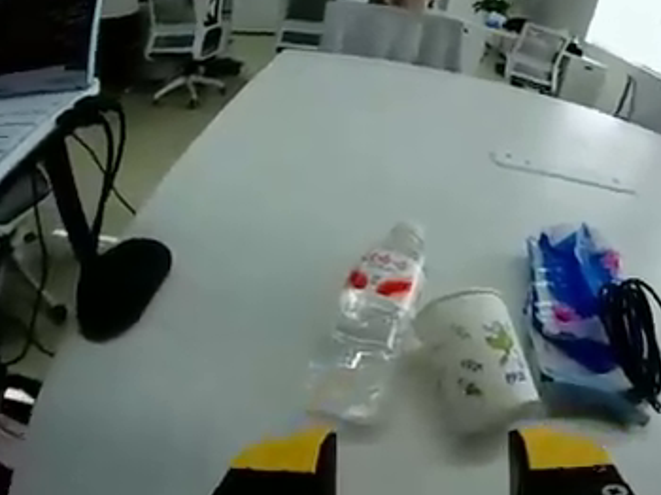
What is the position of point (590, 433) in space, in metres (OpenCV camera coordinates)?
(0.181, 0.138, 0.221)

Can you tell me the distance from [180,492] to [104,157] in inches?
93.57

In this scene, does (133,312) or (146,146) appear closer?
(133,312)

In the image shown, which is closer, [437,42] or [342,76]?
[342,76]

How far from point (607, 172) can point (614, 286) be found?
18.72 inches

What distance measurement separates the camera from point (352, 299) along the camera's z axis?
0.831 ft

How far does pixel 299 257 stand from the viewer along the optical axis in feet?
1.167

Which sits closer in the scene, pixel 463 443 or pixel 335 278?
pixel 463 443

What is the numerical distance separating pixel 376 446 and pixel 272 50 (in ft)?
14.360

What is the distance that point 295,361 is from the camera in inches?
10.66

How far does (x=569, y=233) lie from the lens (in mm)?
350

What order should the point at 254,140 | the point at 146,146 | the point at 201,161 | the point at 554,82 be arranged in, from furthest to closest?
the point at 554,82, the point at 146,146, the point at 254,140, the point at 201,161

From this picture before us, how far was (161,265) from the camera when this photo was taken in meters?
0.317

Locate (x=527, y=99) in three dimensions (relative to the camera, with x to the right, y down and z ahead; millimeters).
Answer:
(509, -408, 923)

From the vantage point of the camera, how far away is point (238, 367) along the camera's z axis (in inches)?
10.36

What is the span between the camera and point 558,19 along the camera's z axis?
3824 mm

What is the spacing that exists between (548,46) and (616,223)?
10.201ft

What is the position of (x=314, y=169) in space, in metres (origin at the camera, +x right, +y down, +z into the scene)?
(-0.021, -0.095, 0.482)

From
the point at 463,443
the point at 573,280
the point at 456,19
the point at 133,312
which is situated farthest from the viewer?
the point at 456,19

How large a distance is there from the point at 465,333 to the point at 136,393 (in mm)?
221

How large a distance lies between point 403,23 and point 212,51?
2059mm

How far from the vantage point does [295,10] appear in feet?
7.979

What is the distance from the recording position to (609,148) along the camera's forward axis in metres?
0.731
